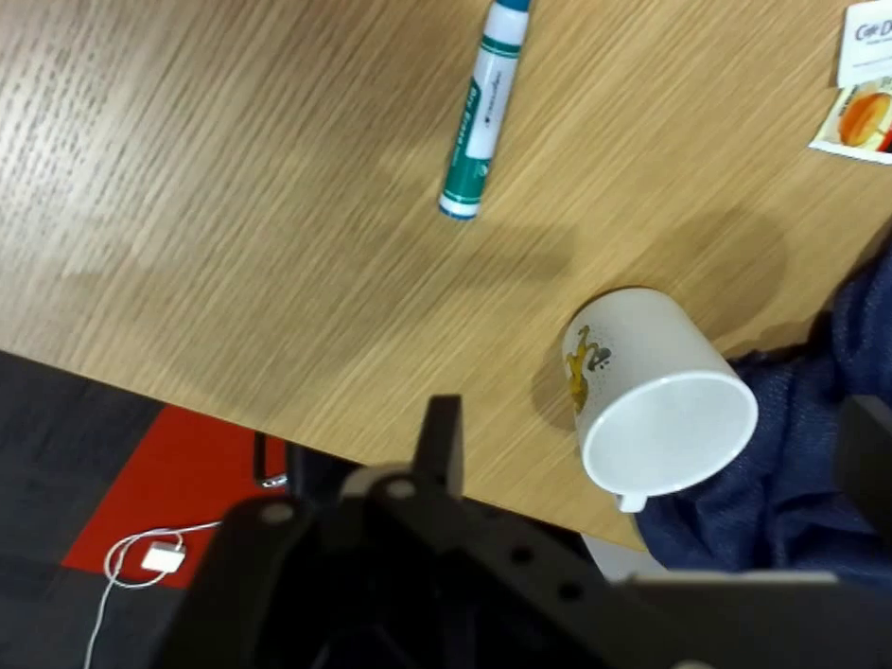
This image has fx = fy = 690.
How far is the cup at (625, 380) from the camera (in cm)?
37.7
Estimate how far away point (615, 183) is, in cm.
35.8
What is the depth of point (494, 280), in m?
0.383
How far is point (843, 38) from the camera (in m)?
0.329
